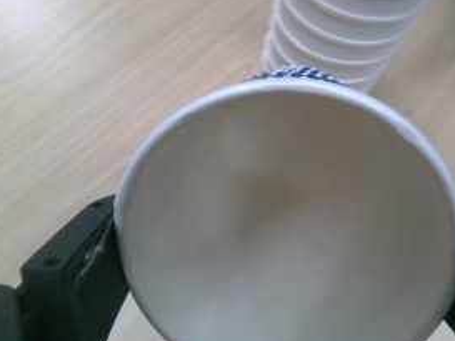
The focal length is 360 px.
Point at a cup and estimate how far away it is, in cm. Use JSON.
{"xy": [292, 227], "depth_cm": 11.6}
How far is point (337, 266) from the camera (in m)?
0.098
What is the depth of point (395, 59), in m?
0.270
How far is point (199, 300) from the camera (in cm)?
9.4
